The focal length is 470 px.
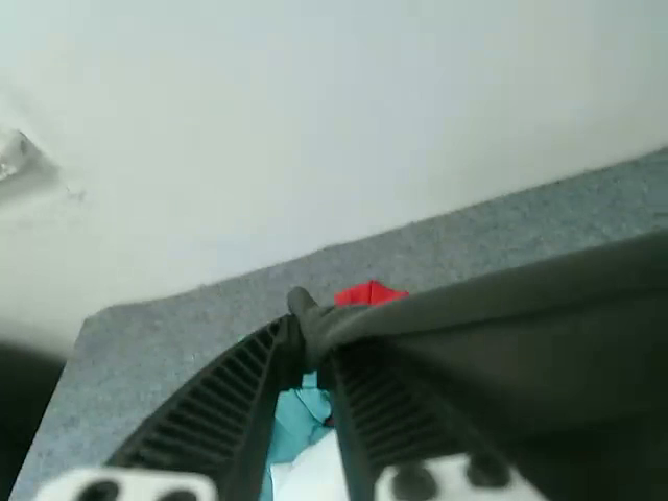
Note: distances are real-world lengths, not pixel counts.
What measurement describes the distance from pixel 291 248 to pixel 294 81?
20.8cm

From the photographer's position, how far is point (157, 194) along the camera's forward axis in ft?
1.68

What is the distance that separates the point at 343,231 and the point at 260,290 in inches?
4.65

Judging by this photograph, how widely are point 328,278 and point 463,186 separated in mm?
178

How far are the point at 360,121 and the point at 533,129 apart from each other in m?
0.19

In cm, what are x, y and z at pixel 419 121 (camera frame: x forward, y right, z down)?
(48.7, 9.6, -12.8)

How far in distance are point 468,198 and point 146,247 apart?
1.224ft

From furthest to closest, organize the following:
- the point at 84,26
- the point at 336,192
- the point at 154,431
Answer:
the point at 336,192
the point at 84,26
the point at 154,431

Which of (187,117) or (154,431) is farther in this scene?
(187,117)

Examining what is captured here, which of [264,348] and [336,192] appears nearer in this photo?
[264,348]

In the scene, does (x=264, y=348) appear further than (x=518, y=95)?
No

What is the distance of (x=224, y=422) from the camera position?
0.302 ft

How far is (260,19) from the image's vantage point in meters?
0.38

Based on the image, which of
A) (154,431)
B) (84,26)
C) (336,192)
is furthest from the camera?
(336,192)

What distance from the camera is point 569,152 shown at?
0.49m

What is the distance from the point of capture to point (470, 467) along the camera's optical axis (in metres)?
0.08

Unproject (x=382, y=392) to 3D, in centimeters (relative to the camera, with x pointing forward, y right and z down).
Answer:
(10.0, 1.2, 3.1)

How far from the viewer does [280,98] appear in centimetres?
43.6

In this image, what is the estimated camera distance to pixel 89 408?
0.49 metres

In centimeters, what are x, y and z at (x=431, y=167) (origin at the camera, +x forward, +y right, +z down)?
(51.4, 11.5, -8.6)

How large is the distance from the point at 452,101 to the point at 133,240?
384mm

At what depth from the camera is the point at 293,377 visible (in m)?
0.12

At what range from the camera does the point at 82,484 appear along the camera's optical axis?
0.07 metres
